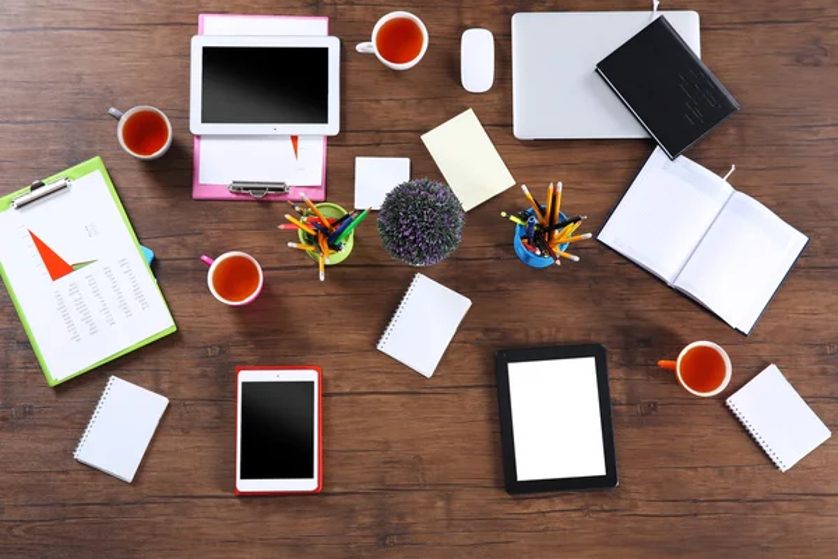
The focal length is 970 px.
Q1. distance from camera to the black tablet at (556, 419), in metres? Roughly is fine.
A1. 1.6 metres

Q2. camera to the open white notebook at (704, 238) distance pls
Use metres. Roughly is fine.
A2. 1.6 metres

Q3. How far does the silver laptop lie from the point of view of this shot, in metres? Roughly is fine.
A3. 1.7 metres

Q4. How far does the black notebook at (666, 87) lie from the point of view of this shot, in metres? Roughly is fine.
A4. 1.7 metres

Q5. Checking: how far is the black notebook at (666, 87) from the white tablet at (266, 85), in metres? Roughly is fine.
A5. 0.7 metres

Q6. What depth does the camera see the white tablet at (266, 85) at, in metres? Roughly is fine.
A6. 1.6 metres

